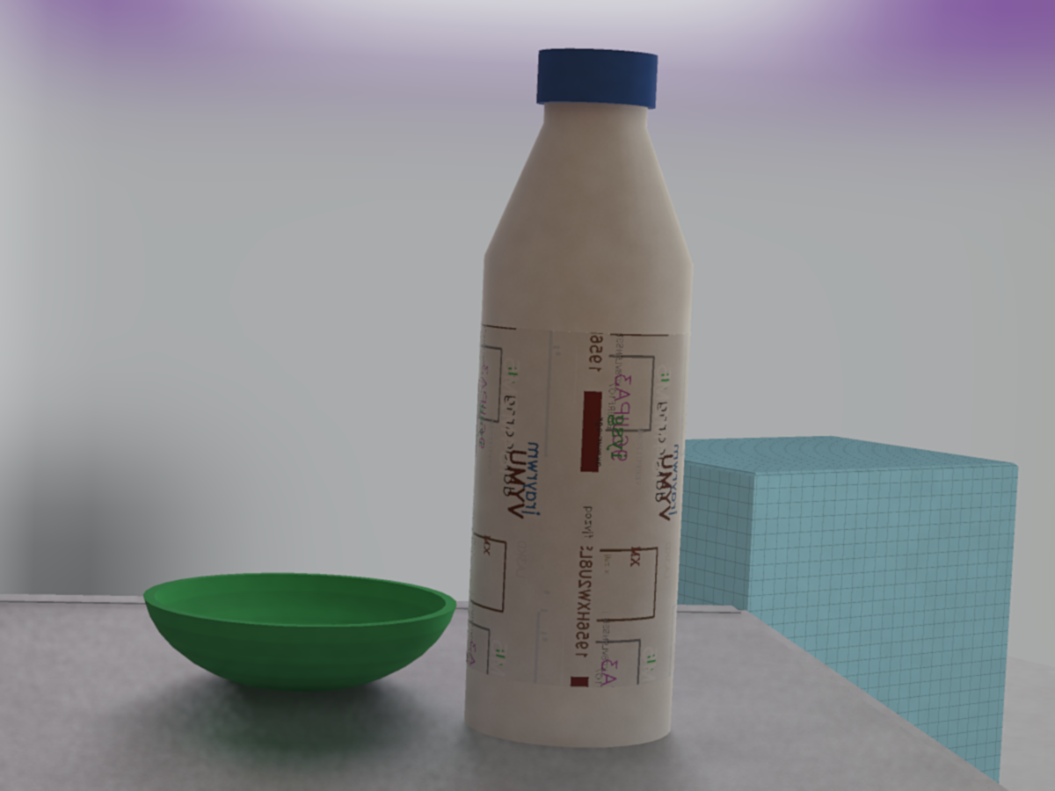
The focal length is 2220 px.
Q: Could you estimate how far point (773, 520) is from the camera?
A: roughly 2371 mm
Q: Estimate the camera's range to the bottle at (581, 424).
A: roughly 536 mm
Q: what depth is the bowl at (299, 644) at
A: roughly 568 mm
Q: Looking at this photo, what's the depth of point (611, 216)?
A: roughly 537 mm
